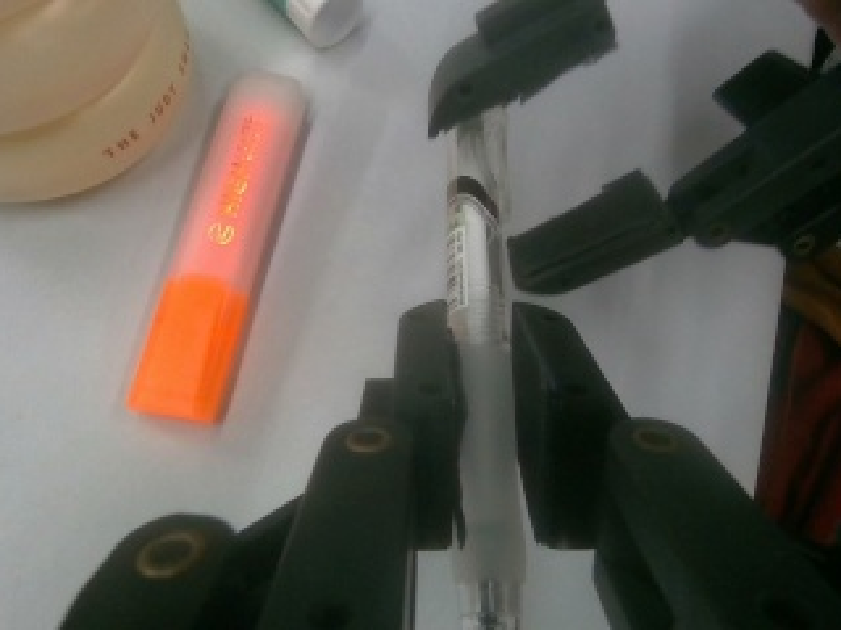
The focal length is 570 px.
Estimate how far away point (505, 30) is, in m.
0.093
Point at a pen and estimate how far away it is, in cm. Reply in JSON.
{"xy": [490, 557], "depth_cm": 8.4}
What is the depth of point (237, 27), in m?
0.213
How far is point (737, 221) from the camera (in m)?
0.130
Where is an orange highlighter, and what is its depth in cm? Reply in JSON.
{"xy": [206, 300], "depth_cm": 16.6}
